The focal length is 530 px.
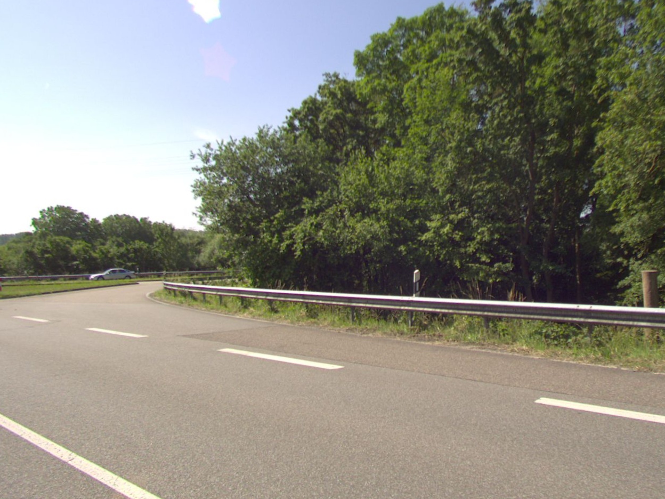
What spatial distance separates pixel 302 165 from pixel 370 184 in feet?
12.9

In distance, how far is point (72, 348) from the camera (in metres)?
10.3

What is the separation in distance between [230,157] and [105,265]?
5333 centimetres

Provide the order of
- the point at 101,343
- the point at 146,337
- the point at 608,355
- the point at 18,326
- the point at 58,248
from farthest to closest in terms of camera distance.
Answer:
1. the point at 58,248
2. the point at 18,326
3. the point at 146,337
4. the point at 101,343
5. the point at 608,355

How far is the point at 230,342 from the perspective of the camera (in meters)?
10.7

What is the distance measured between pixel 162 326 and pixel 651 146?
46.1 feet

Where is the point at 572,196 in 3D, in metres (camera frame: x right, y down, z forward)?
(12.12, -2.63, 26.03)

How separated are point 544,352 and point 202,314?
12263 mm

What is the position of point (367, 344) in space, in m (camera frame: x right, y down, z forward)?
(0.67, 1.74, 9.98)

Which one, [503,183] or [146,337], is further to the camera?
[503,183]

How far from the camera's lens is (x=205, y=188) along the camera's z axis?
29684mm

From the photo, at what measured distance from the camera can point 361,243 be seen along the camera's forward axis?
24.6 m

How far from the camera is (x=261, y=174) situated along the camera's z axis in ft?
95.8

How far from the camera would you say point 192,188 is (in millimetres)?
30678

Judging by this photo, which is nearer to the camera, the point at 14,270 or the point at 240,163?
the point at 240,163

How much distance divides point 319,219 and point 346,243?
232 centimetres

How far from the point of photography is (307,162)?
102ft

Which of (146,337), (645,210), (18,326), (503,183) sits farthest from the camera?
(503,183)

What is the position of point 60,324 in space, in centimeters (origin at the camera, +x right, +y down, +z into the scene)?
(-769, 207, 1582)

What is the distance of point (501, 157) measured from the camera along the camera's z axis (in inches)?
904

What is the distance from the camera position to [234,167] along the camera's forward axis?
27.8 meters

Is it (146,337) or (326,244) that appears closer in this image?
(146,337)

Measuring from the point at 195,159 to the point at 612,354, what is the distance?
26341mm
